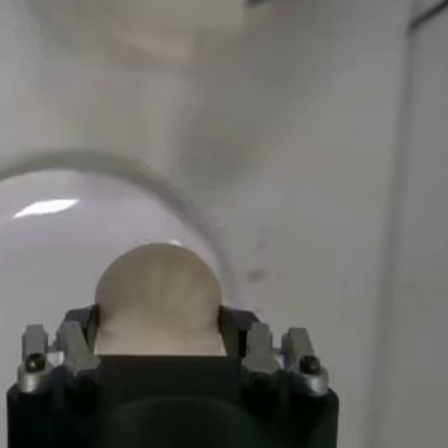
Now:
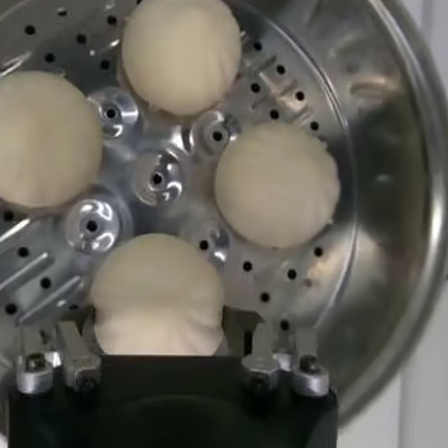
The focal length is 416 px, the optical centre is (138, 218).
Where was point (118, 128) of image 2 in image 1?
out of view
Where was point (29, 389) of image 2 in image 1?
on the gripper
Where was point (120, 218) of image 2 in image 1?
out of view
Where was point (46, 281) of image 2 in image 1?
out of view
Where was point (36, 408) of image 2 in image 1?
on the gripper
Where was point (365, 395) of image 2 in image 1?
out of view
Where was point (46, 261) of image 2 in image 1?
out of view
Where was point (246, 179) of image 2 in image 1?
out of view
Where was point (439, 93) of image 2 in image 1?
out of view
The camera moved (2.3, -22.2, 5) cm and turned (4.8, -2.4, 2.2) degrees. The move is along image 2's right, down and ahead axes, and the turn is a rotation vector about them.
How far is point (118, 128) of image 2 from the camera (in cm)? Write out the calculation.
Match in image 1: out of view, so can't triangulate
Depth ≈ 26.2 cm
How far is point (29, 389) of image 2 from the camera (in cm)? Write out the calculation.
Match in image 1: it moves with the camera, so can't triangulate
Depth ≈ 14.0 cm
